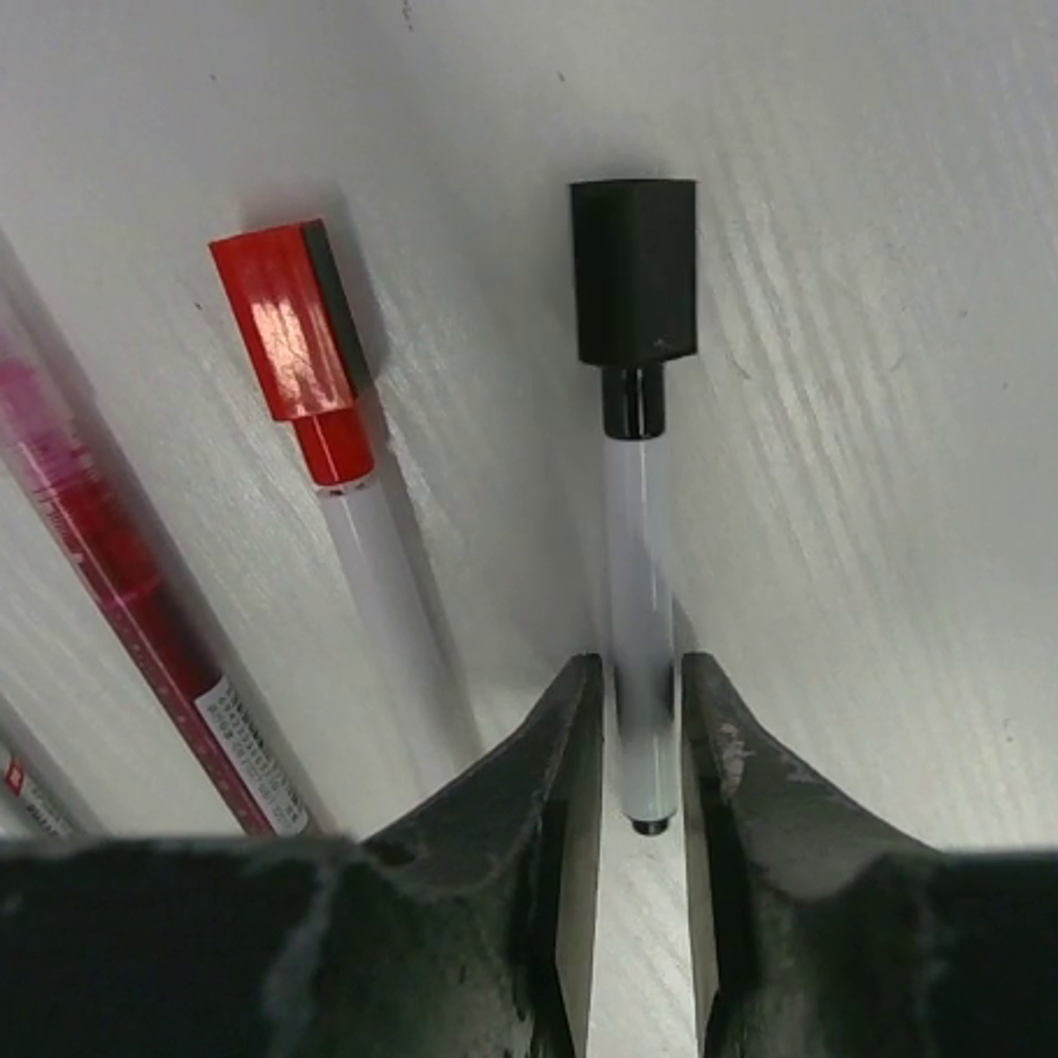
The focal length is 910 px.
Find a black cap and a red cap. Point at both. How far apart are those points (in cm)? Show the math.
Black cap: at (631, 224), depth ≈ 11.1 cm
Red cap: at (280, 277), depth ≈ 10.9 cm
Gap across the image ≈ 4.3 cm
Depth gap = 11.1 − 10.9 = 0.2 cm
Straight-line distance = √(gap across the image² + depth gap²) = √(4.3² + 0.2²) = 4.3 cm
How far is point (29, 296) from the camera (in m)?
0.117
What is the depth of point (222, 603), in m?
0.137
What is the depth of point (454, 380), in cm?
12.7
